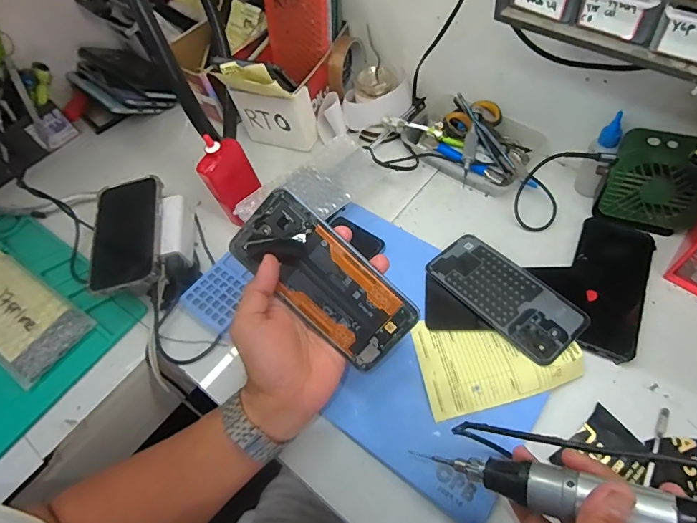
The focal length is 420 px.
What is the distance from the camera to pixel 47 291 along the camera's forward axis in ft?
1.738

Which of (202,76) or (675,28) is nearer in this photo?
(675,28)

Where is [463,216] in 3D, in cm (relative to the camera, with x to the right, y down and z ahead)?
(14.5, -5.6, 51.9)

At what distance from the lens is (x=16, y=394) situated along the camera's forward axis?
48.3 cm

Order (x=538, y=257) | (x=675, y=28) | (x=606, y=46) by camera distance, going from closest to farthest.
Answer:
(x=675, y=28), (x=606, y=46), (x=538, y=257)

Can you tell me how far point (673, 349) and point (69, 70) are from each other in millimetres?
934

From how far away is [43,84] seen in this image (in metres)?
0.637

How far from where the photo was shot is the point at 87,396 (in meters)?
0.477

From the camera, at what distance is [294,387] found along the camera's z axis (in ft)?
1.139

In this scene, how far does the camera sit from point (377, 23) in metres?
0.580

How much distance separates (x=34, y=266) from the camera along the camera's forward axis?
0.577 meters

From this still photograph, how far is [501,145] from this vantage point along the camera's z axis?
50.3 cm

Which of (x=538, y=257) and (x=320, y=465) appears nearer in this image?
(x=320, y=465)

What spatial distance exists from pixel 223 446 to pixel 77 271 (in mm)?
331

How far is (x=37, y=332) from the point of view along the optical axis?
1.661 ft

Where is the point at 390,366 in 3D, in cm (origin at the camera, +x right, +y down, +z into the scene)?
(4.4, 10.7, 42.9)

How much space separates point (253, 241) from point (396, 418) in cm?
21.2

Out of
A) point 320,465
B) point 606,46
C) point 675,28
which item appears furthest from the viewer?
point 320,465

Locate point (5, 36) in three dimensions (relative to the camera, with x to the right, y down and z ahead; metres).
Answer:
(-0.481, -0.319, 0.657)

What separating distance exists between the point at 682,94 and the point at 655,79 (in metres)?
0.030

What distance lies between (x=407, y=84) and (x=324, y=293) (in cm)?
33.9

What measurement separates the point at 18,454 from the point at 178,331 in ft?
0.590

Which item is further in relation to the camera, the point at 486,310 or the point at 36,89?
the point at 36,89
